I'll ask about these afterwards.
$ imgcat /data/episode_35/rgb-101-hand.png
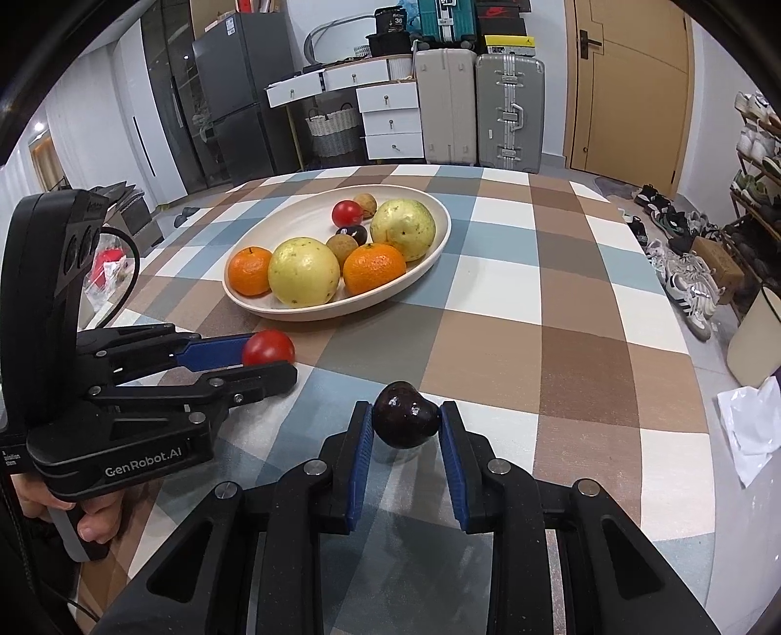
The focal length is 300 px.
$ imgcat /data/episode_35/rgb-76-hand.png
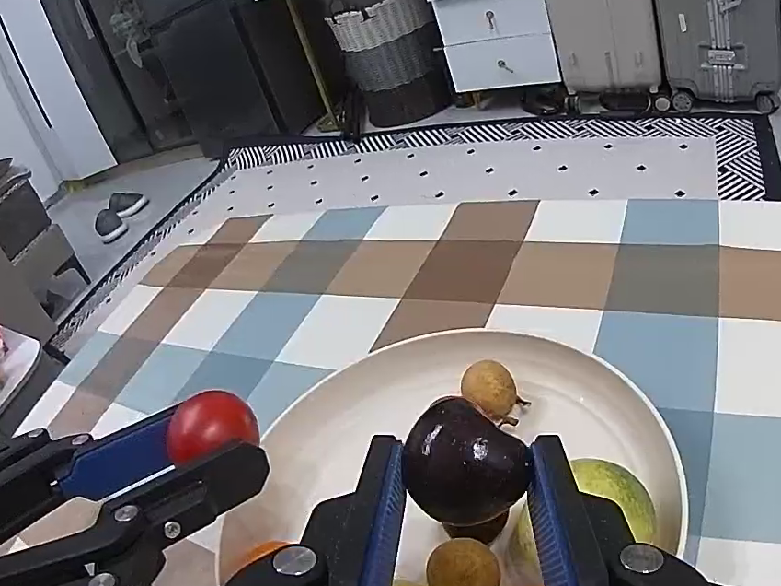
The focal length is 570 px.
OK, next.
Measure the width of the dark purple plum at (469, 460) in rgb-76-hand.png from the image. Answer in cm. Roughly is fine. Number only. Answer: 3
